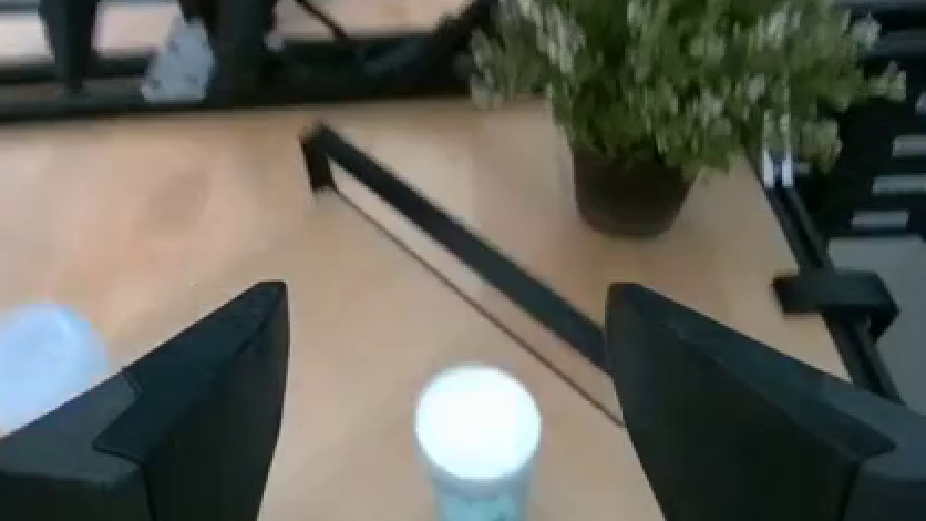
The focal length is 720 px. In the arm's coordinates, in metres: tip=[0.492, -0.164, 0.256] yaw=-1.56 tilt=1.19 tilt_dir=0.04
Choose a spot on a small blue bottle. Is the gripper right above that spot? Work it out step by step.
Small blue bottle: pixel (475, 460)
Spot straight below the gripper: (450, 484)
Offset right in the image ≈ 0.006 m
Offset up in the image ≈ 0.004 m
Image right, in the arm's axes = (cos(yaw), sin(yaw)) = (cos(-1.56), sin(-1.56)) = (0.011, -1.000)
Image up, in the arm's axes = (-sin(yaw), cos(yaw)) = (1.000, 0.011)
Move = offset right * image right + offset up * image up = 0.006 * (0.011, -1.000) + 0.004 * (1.000, 0.011) = (0.004, -0.006) m
Target = tip + move = (0.492, -0.164) + (0.004, -0.006) = (0.496, -0.170) m
Distance to move = sqrt(0.004^2 + (-0.006)^2) = 0.007 m
Lined up (within 0.02 m)? 0.007 < 0.02, so yes
